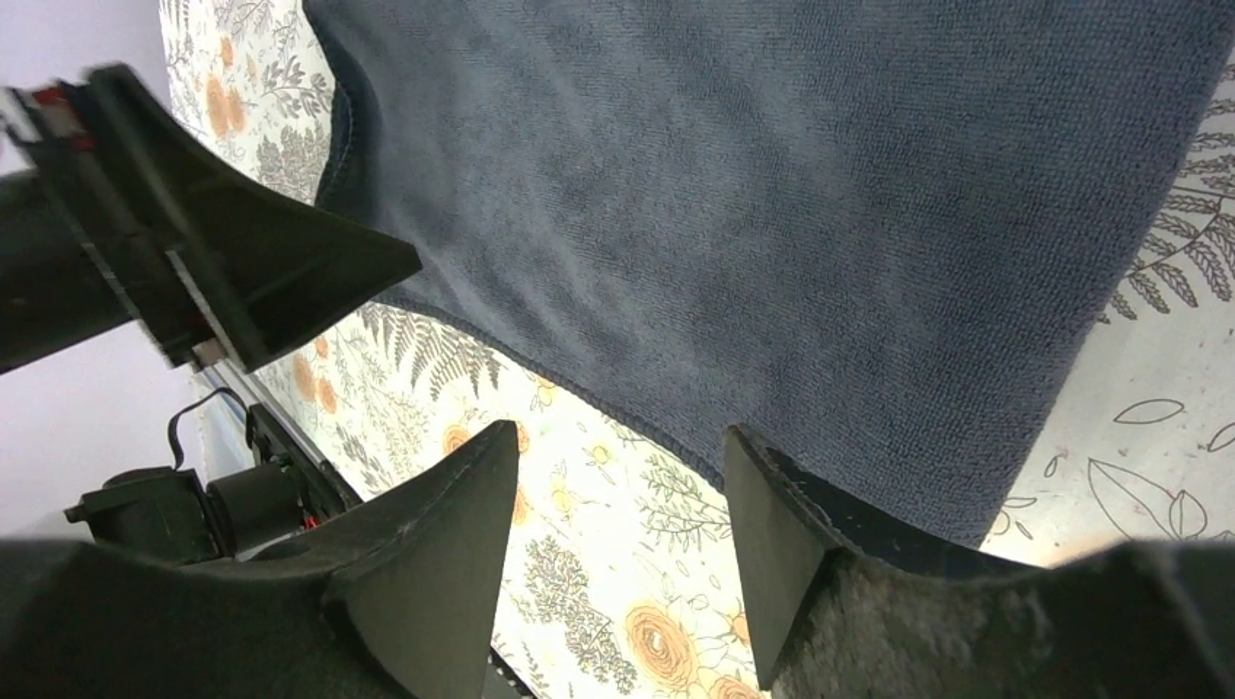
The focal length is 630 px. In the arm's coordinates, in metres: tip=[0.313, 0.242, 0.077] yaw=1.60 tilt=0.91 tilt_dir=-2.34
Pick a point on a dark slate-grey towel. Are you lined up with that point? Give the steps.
Dark slate-grey towel: pixel (778, 211)
Where the gripper would land if lowered vertically: (762, 368)
Error right in the picture ~ 0.002 m
Error up in the picture ~ 0.048 m
Picture right, in the arm's axes = (cos(yaw), sin(yaw)) = (cos(1.60), sin(1.60)) = (-0.029, 1.000)
Picture up, in the arm's axes = (-sin(yaw), cos(yaw)) = (-1.000, -0.029)
Move = error right * picture right + error up * picture up = 0.002 * (-0.029, 1.000) + 0.048 * (-1.000, -0.029) = (-0.048, 0.001) m
Target = tip + move = (0.313, 0.242) + (-0.048, 0.001) = (0.265, 0.243) m
Distance to move = sqrt((-0.048)**2 + 0.001**2) = 0.048 m
Lined up (within 0.02 m)? 0.048 >= 0.02, so no
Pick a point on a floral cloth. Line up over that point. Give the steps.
Floral cloth: pixel (619, 625)
Where the gripper would land if lowered vertically: (762, 368)
Error right in the picture ~ -0.071 m
Error up in the picture ~ -0.141 m
Picture right, in the arm's axes = (cos(yaw), sin(yaw)) = (cos(1.60), sin(1.60)) = (-0.029, 1.000)
Picture up, in the arm's axes = (-sin(yaw), cos(yaw)) = (-1.000, -0.029)
Move = error right * picture right + error up * picture up = -0.071 * (-0.029, 1.000) + (-0.141) * (-1.000, -0.029) = (0.143, -0.067) m
Target = tip + move = (0.313, 0.242) + (0.143, -0.067) = (0.456, 0.175) m
Distance to move = sqrt(0.143**2 + (-0.067)**2) = 0.158 m
Lined up before the move (within 0.02 m)? 0.158 >= 0.02, so no
